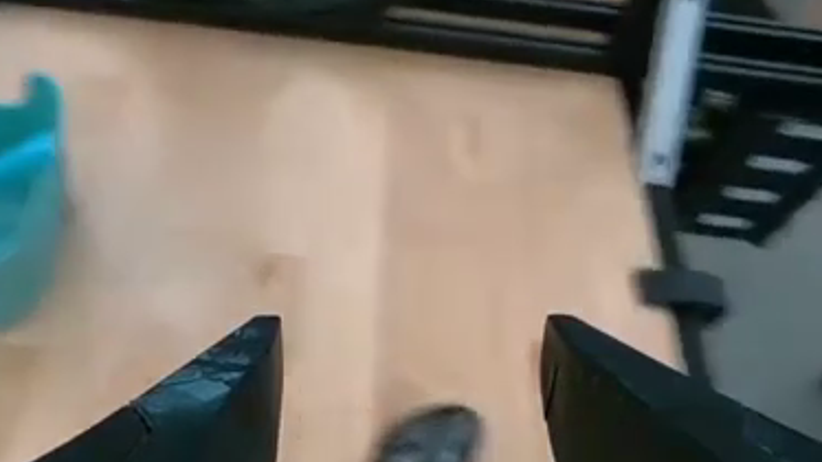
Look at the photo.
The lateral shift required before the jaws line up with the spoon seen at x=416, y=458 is 1.1 in right.
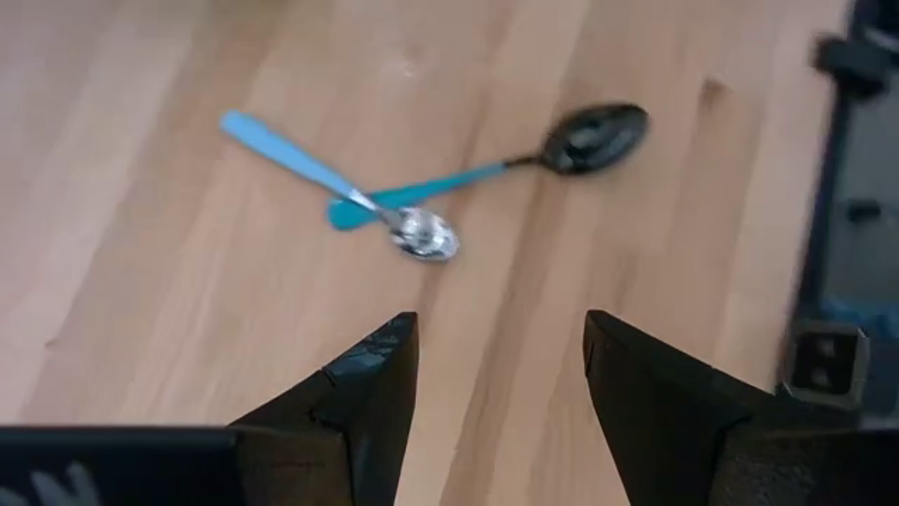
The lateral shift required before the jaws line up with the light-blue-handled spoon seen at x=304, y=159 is 4.0 in left.
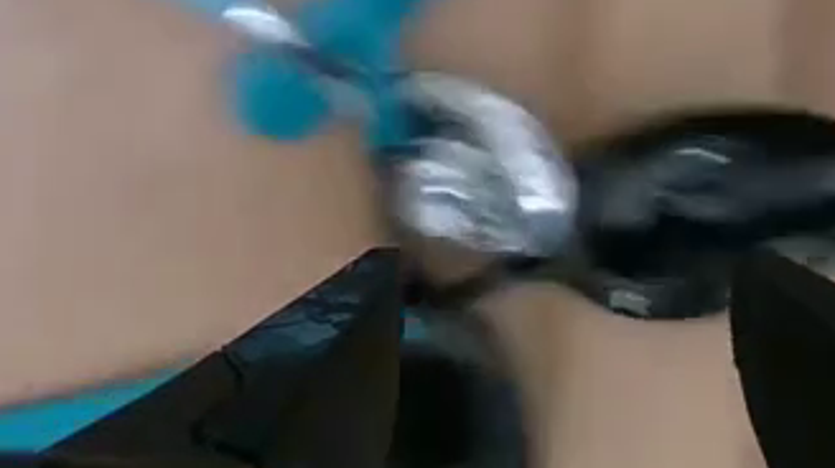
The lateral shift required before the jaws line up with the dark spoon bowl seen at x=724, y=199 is 1.3 in right.
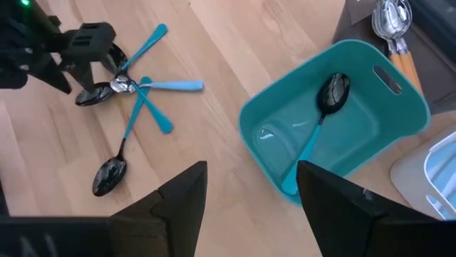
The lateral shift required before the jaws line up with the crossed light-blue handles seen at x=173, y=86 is 4.0 in left.
